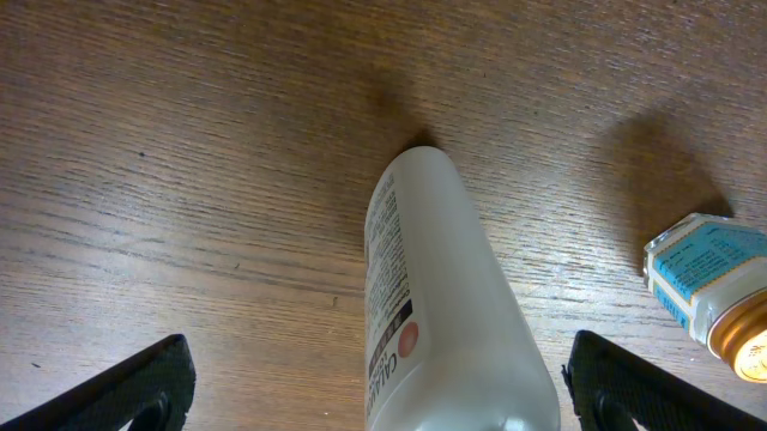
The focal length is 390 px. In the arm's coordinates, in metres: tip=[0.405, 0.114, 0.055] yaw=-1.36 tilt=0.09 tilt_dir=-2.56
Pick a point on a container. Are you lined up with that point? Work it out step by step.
Container: at (457, 375)
Where the gripper would land: (376, 215)
Gap right in the image ≈ 0.015 m
Gap up in the image ≈ 0.016 m (measured parallel to the ground, though from here the point appears below the landing spot)
Image right, in the arm's axes = (cos(yaw), sin(yaw)) = (cos(-1.36), sin(-1.36)) = (0.209, -0.978)
Image up, in the arm's axes = (-sin(yaw), cos(yaw)) = (0.978, 0.209)
Move = gap right × image right + gap up × image up = 0.015 × (0.209, -0.978) + 0.016 × (0.978, 0.209) = (0.019, -0.011) m
Goal = tip + move = (0.405, 0.114) + (0.019, -0.011) = (0.424, 0.103) m
Distance to move = √(0.019² + (-0.011)²) = 0.022 m
Lined up (within 0.02 m)? 0.022 ≥ 0.02, so no
